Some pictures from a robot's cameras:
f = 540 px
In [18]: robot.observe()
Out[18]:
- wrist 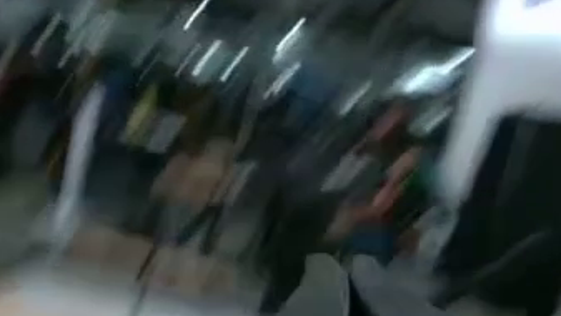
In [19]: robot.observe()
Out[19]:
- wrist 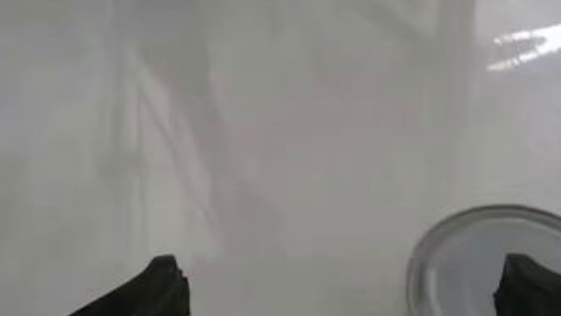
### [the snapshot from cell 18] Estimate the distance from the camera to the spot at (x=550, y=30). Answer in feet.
9.8 ft

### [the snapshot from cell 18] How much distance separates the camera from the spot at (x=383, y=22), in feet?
12.0 ft

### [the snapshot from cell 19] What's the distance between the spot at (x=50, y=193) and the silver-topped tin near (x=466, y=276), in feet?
0.8 ft

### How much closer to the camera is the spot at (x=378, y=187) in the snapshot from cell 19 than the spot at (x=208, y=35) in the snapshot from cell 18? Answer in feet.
11.4 ft

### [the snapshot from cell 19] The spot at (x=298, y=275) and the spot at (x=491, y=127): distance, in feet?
0.5 ft

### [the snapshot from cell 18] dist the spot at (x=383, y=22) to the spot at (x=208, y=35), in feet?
3.9 ft

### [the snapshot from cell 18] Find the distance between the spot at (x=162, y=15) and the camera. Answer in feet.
12.4 ft

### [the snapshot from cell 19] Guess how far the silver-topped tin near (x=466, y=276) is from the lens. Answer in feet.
0.7 ft

